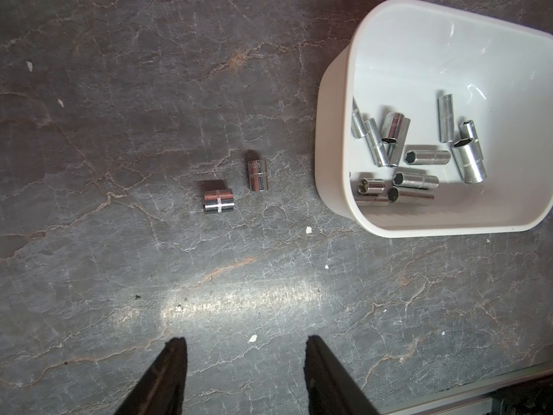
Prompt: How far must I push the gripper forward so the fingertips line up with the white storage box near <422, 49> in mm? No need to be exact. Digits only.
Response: 202

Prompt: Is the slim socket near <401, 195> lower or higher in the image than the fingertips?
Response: higher

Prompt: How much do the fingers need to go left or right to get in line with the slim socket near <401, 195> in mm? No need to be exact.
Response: 162 right

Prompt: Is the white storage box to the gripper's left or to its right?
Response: right

